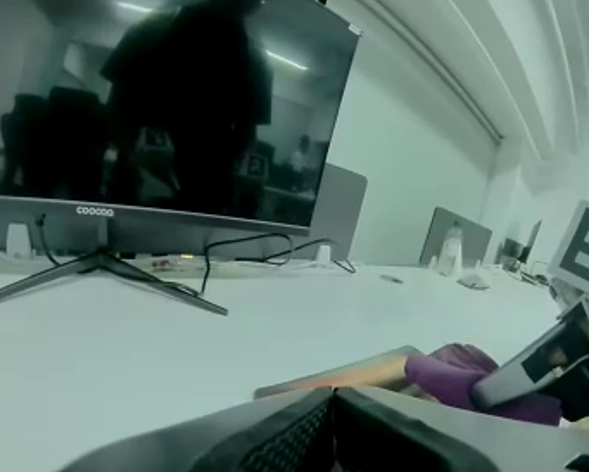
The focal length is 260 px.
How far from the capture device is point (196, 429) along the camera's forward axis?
66 mm

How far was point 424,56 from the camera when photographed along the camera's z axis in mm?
1039

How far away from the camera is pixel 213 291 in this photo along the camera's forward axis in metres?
0.391

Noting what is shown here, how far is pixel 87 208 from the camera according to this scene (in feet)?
0.890

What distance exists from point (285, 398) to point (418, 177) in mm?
1366

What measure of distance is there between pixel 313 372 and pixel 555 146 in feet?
10.477

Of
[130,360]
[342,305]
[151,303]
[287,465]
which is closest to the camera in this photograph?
[287,465]

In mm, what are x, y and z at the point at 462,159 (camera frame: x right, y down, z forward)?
(1054, -512, 1445)

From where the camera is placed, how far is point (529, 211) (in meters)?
2.043

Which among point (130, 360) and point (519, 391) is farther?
point (130, 360)

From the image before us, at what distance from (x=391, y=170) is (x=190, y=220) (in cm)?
100.4

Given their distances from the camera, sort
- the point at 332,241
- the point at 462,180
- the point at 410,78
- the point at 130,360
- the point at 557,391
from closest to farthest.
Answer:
the point at 557,391, the point at 130,360, the point at 332,241, the point at 410,78, the point at 462,180

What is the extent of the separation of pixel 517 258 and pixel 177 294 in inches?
94.75

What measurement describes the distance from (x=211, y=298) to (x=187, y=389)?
0.184m

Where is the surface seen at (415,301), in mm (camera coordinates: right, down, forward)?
(265, 143, 521)

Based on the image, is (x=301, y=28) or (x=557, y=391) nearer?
(x=557, y=391)

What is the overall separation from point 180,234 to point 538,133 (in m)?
2.631

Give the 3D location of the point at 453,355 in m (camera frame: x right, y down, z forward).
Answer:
(0.154, 0.116, 0.210)

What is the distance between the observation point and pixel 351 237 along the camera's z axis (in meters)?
0.685

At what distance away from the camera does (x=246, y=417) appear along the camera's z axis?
0.074m

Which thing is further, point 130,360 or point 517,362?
point 130,360

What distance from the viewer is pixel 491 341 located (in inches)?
14.43

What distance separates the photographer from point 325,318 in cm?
37.1
